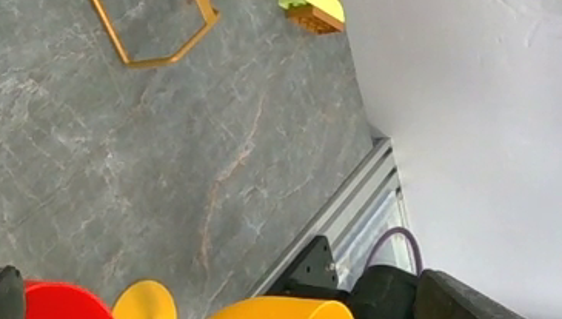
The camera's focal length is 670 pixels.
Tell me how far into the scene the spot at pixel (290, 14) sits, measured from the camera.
68.3 cm
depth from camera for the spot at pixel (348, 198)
79.1 cm
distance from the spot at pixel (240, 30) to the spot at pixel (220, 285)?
23.4 cm
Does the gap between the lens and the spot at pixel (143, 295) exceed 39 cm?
yes
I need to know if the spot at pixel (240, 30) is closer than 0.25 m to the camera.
no
